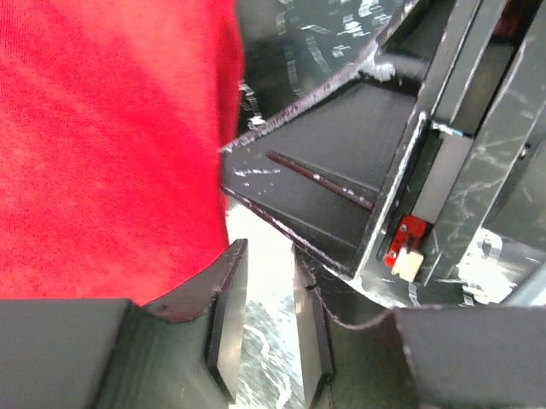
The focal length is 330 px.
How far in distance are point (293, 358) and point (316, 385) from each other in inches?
7.02

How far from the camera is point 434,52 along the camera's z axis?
8.7 cm

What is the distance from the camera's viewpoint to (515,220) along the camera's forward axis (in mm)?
96

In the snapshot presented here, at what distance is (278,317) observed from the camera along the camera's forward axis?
0.755 ft

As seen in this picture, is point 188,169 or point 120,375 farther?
point 188,169

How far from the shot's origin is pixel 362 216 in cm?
10.7

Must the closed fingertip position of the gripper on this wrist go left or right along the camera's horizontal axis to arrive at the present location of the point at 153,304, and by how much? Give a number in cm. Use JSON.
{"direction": "left", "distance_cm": 2.6}

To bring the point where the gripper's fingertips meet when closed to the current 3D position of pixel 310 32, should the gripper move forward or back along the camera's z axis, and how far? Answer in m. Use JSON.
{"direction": "forward", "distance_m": 0.056}

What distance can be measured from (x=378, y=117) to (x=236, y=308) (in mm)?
73

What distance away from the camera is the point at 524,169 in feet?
0.29

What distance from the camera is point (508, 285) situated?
0.32 meters

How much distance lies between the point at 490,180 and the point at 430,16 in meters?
0.05

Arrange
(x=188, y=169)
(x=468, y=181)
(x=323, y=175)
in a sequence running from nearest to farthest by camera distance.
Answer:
(x=468, y=181)
(x=323, y=175)
(x=188, y=169)

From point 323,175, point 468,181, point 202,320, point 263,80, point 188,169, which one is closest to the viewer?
point 202,320

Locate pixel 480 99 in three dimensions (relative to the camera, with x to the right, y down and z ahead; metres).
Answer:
(0.051, -0.027, 0.081)

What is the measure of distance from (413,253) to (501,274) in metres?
0.28

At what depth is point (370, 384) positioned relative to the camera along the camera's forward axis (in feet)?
0.15

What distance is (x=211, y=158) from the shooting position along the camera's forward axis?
0.16 metres

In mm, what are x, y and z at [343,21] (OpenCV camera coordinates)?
(44, -120, 212)

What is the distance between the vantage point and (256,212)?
0.13 metres

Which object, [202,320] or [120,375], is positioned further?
[202,320]

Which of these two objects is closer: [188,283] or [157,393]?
[157,393]

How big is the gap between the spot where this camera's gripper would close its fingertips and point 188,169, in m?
0.06

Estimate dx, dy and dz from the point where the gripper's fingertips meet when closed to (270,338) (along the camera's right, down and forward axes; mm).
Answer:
(-1, 72, 81)

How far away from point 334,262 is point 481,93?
0.06m

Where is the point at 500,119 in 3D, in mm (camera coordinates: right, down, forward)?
(54, -21, 78)
